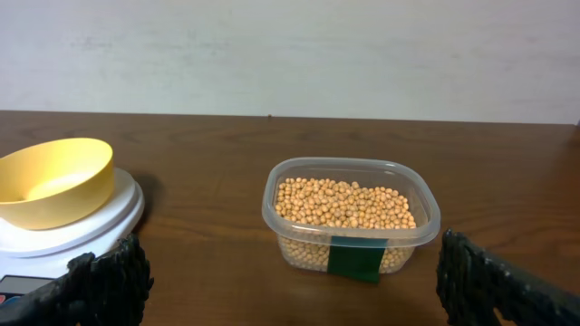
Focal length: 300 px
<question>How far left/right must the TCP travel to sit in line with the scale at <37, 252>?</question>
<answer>Left 23.6 centimeters</answer>
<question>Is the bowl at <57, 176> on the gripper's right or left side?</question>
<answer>Left</answer>
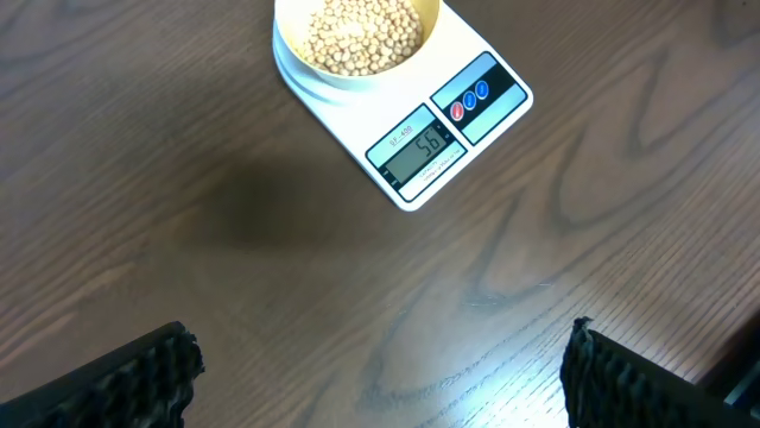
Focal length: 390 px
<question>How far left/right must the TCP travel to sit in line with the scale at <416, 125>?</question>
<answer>Right 2.8 centimeters</answer>
